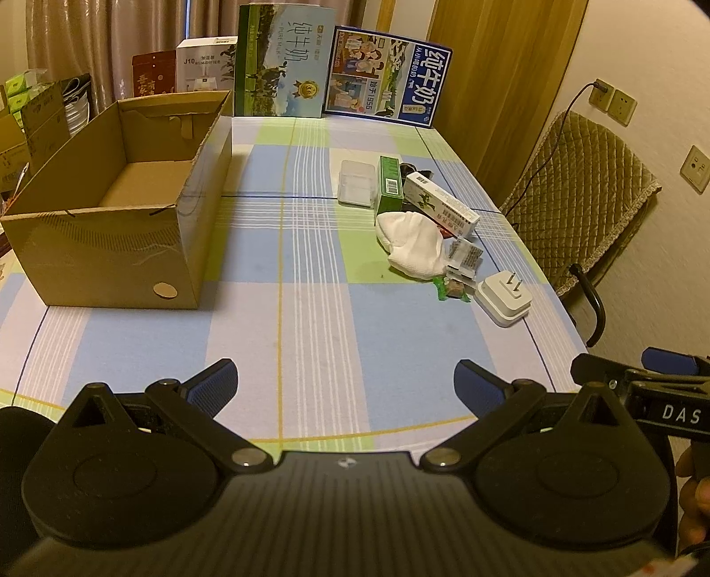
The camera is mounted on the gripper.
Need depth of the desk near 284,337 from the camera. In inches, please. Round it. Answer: roughly 12in
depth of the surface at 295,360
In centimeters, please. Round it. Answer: roughly 30cm
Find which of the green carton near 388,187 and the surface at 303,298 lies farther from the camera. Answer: the green carton near 388,187
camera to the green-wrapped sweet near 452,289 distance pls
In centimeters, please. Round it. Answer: roughly 38cm
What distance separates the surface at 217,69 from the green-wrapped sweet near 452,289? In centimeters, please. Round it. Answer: roughly 64cm
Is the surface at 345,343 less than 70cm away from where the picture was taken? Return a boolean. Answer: true
